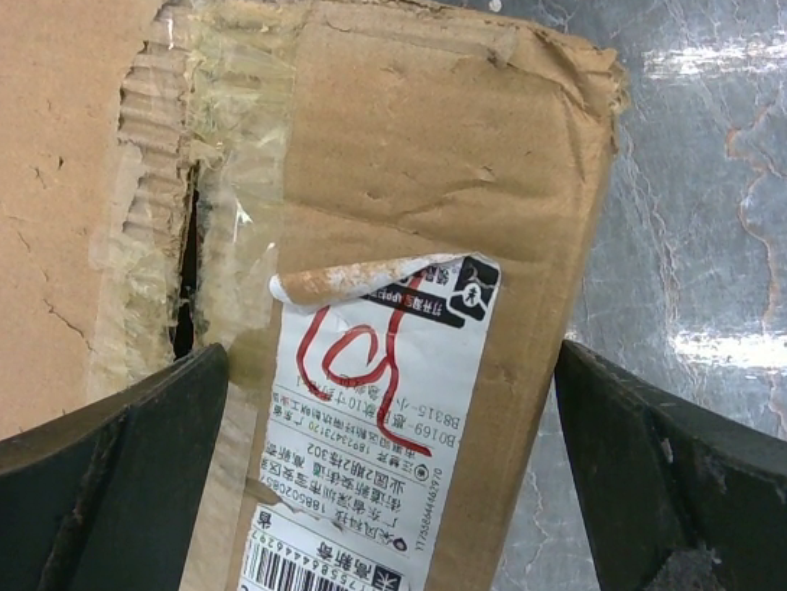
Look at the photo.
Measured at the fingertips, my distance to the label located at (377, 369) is 19mm.
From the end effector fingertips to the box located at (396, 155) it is 54mm.
